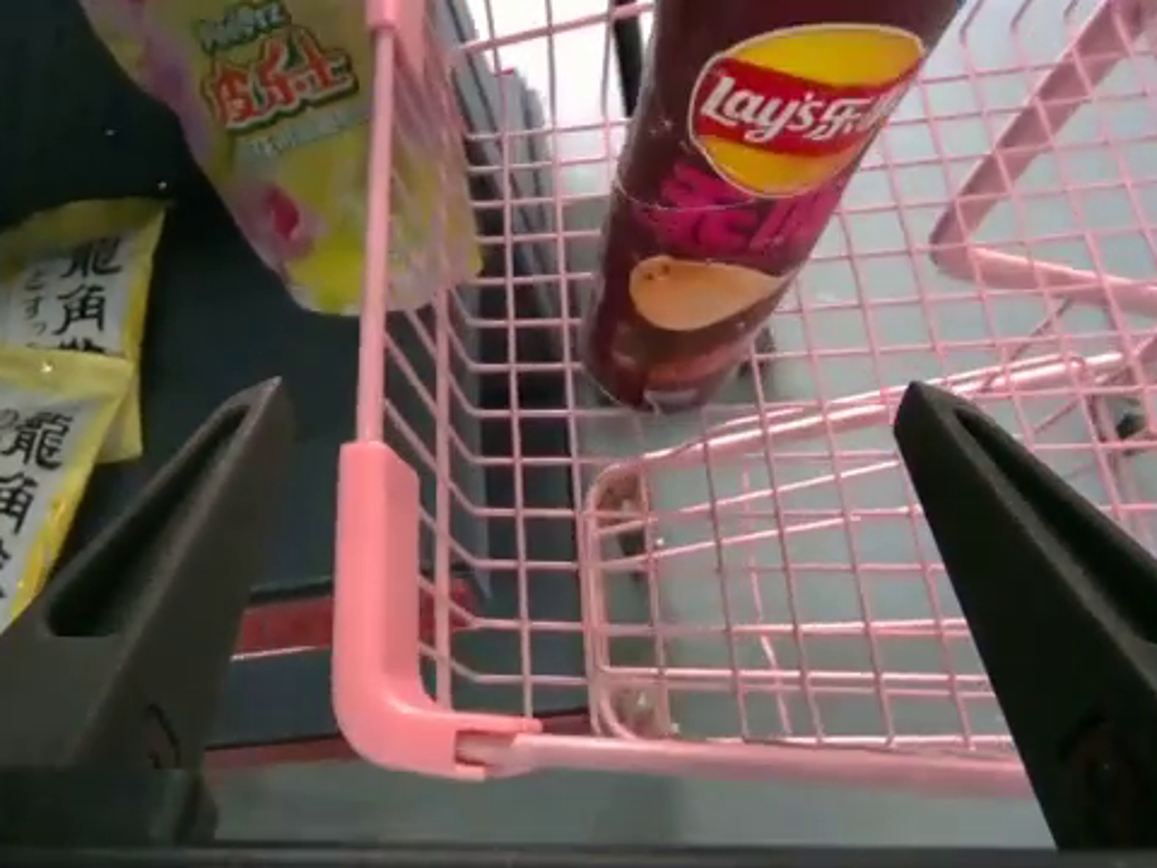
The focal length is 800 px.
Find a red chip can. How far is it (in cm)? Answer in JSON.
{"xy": [782, 75], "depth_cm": 15.9}
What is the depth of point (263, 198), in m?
0.416
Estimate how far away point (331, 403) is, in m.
0.459
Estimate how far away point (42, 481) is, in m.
0.451
